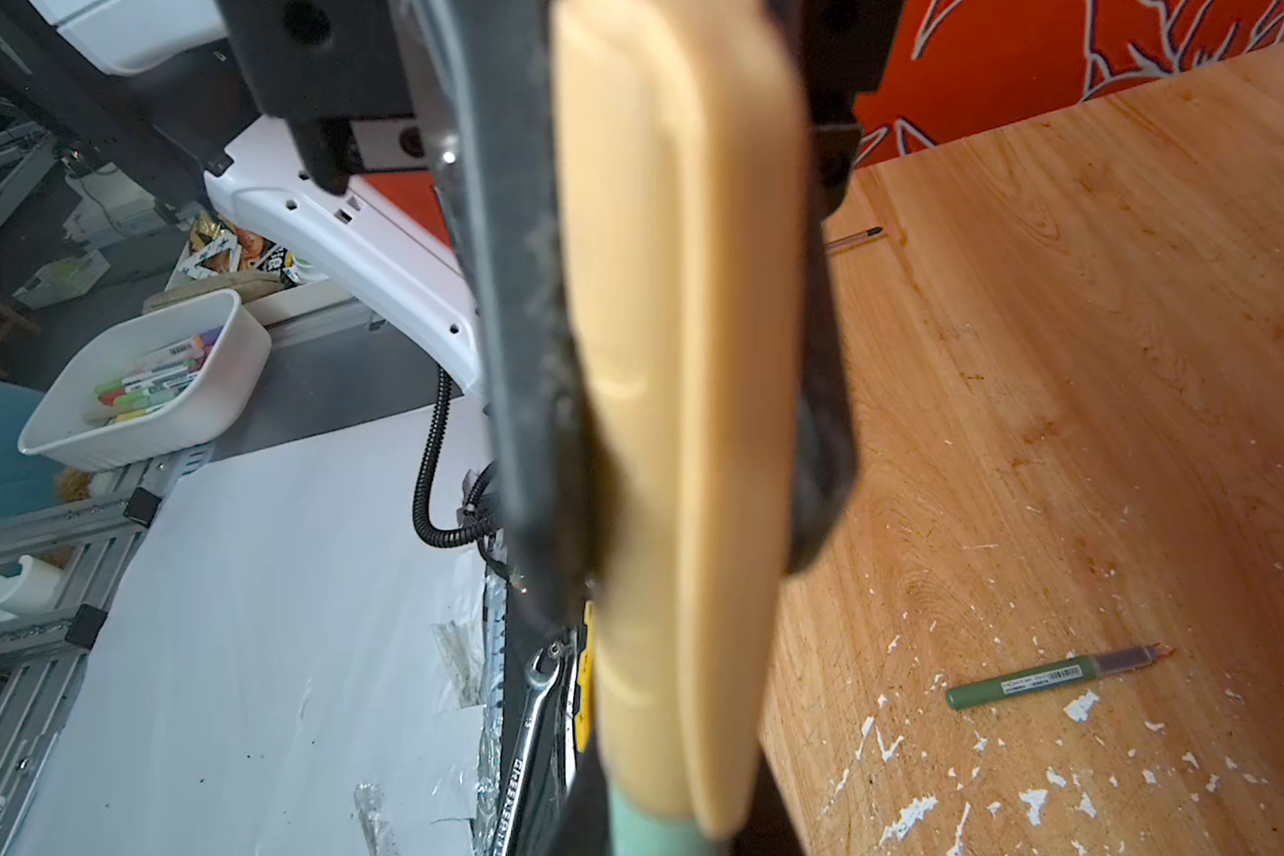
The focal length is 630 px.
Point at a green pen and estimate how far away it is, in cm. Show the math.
Position in the image: (1080, 669)
Edges: (946, 699), (1172, 649)
Size in the image = √((1172 − 946)² + (699 − 649)²) = 231 px
Physical size ≈ 12.6 cm
Depth = focal length × physical size / size in the image = 630 × 12.6 / 231 = 34.4 cm
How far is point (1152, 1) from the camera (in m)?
0.621
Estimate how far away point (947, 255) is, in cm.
56.4
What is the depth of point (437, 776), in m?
0.413
